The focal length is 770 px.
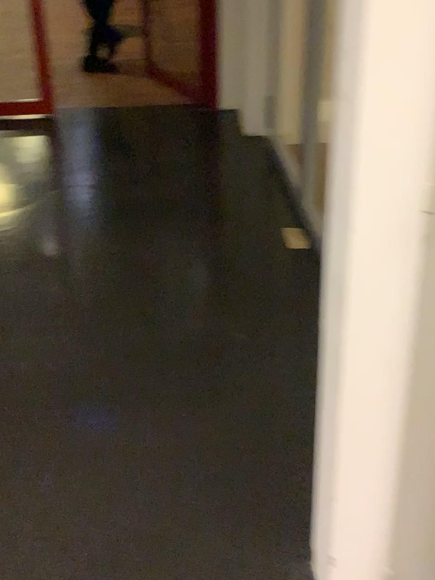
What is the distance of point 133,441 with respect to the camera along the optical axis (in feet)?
7.21

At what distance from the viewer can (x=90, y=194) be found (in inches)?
150

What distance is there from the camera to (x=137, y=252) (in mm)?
3252

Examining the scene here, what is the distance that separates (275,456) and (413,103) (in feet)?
4.17

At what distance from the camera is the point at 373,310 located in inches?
50.4

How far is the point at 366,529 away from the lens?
1.53m

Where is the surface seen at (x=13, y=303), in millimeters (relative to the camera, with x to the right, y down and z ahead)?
(-758, 49, 2892)

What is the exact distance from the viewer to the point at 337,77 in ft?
3.78

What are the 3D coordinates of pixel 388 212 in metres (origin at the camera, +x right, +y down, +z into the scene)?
(0.27, -0.12, 1.20)

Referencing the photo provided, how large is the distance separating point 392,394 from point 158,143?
334cm

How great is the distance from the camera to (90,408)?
233 cm

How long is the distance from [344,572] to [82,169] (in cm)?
289

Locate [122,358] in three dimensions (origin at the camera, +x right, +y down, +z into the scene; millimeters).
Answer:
(-312, 222, 2579)

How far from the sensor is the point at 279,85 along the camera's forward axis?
4.33 m

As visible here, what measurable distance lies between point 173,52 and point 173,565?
3730 mm

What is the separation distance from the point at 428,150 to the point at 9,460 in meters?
1.53

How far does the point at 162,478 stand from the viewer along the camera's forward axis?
81.4 inches
